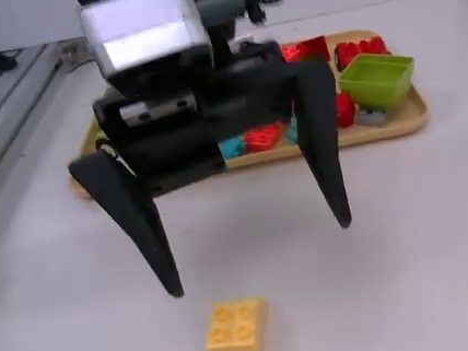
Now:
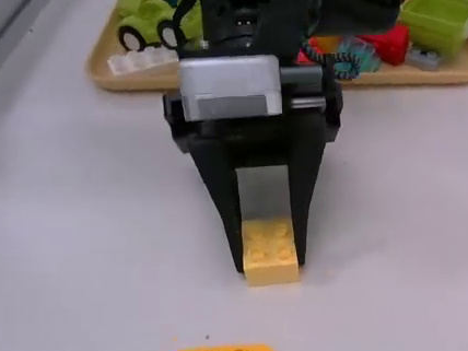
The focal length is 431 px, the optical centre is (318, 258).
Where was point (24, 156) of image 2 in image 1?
[20, 273]
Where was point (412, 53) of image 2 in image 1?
[360, 113]
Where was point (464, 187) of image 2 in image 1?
[417, 234]
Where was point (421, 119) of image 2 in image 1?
[373, 175]
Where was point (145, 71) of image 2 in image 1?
hidden
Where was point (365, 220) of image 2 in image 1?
[327, 282]
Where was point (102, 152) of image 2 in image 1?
[87, 258]
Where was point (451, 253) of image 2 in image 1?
[408, 301]
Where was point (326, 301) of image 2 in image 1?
out of view
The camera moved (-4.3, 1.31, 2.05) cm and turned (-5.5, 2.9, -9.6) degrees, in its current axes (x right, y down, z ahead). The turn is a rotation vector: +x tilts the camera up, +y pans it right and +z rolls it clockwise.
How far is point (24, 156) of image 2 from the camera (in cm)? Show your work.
Match in image 1: (20, 273)
Lens distortion: too large to triangulate
Depth ≈ 33.2 cm
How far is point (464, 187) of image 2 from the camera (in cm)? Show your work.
Match in image 1: (417, 234)
Lens distortion: small
Without the rotation = (417, 234) rotated by (5.5, -2.9, 9.6) degrees = (401, 208)
Disparity in x = 401 − 464 = -63 px
Pixels from centre = 401 − 318 = 83 px
Depth = (focal length × move right − pixels from centre × move ahead) / disparity = (431 × (-4.3) − 83 × 2.05) / (-63) = (-1853.3 − 170.15) / (-63) = -2023.45 / (-63) = 32.1 cm
